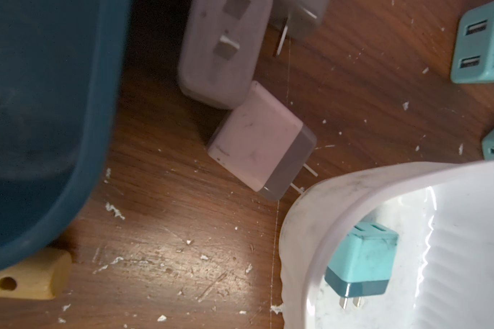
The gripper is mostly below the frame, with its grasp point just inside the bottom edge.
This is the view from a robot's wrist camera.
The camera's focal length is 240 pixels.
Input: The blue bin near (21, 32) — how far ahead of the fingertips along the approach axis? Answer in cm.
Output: Still 5.4 cm.
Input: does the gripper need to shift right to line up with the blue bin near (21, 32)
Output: no
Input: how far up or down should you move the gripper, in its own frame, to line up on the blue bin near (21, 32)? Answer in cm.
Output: Go 9.8 cm up.
